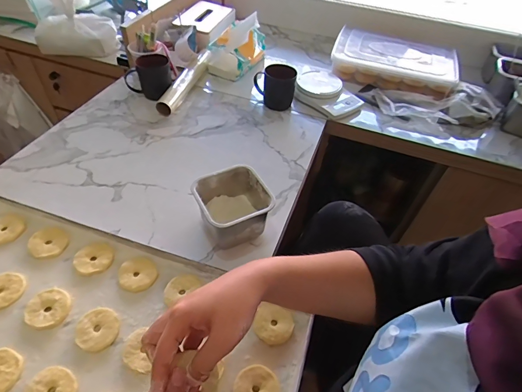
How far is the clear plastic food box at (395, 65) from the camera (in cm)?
100.0
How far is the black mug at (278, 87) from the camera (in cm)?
87.0
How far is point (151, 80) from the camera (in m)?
0.82
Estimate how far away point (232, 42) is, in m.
0.93
